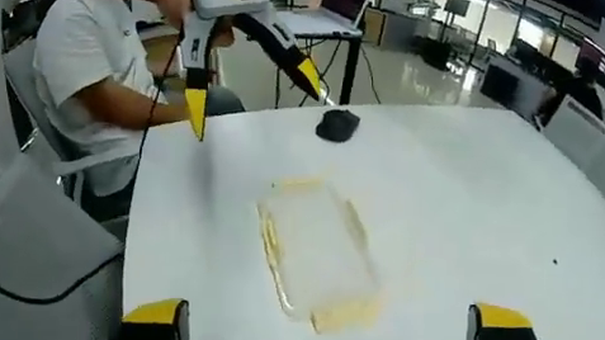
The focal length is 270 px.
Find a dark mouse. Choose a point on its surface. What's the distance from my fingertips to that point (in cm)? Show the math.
Where the fingertips would meet: at (346, 283), depth: about 12.8 cm
Dark mouse: at (338, 122), depth: about 46.5 cm
Forward = object depth - fingertip depth = 46.5 - 12.8 = 33.7 cm
Right of the fingertips: about 1.3 cm
Down from the fingertips: about -14.7 cm
Total distance = sqrt(forward^2 + right^2 + down^2) = sqrt(33.7^2 + 1.3^2 + (-14.7)^2) = 36.8 cm
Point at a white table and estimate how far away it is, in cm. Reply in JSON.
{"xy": [487, 207], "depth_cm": 39.2}
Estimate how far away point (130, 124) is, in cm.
52.1
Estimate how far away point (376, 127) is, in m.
0.53
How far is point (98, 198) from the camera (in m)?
0.55
